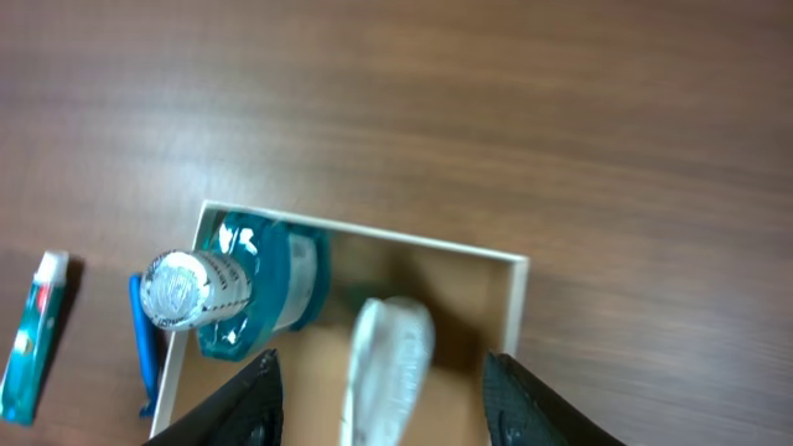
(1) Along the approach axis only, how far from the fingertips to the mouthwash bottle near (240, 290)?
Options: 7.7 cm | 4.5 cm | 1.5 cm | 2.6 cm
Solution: 7.7 cm
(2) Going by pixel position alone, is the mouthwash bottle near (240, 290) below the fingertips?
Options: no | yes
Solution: no
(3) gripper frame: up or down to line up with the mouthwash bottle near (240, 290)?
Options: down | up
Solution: down
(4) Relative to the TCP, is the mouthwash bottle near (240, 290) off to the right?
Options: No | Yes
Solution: No
